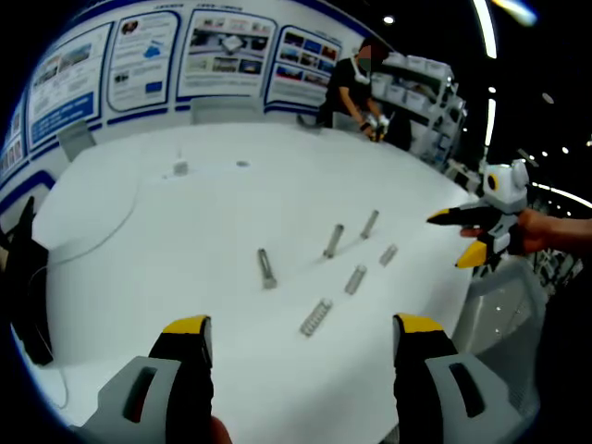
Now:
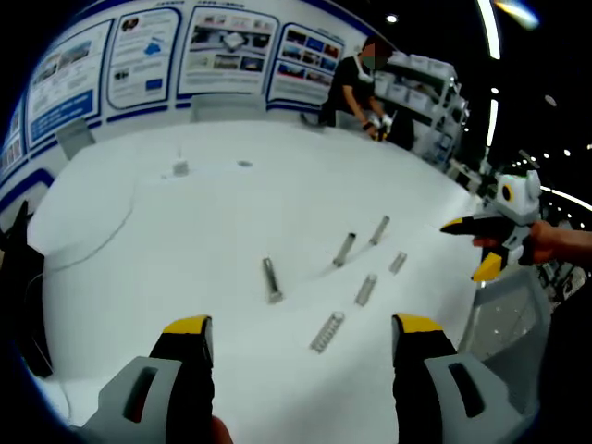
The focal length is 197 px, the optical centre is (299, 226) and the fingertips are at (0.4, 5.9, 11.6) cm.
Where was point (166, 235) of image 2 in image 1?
[167, 230]
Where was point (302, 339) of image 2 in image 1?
[291, 324]
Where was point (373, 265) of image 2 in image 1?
[363, 257]
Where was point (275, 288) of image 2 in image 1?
[269, 275]
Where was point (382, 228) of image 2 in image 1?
[372, 221]
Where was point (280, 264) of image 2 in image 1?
[274, 254]
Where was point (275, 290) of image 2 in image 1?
[269, 277]
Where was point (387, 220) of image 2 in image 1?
[376, 214]
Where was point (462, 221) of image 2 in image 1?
[448, 212]
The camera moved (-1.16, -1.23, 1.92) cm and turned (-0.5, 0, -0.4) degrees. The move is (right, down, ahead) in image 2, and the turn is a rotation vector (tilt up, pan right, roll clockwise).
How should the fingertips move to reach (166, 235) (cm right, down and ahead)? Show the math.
Match in image 1: (167, 230)
Lens distortion: too large to triangulate
Depth by eye ≈ 24.6 cm
Right of the camera ≈ -19.8 cm
Down from the camera ≈ 1.3 cm
Offset = (right, down, depth) − fingertips = (-19.8, 1.3, 24.6) − (0.4, 5.9, 11.6) = (-20.2, -4.6, 13.0) cm
Between the fingers? no
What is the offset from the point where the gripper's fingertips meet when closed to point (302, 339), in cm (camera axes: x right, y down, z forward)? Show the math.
Match in image 1: (291, 324)
Lens distortion: too large to triangulate
Depth by eye ≈ 18.5 cm
Right of the camera ≈ 0.3 cm
Down from the camera ≈ 12.1 cm
Offset = (right, down, depth) − fingertips = (0.3, 12.1, 18.5) − (0.4, 5.9, 11.6) = (-0.1, 6.2, 6.9) cm
Between the fingers? no
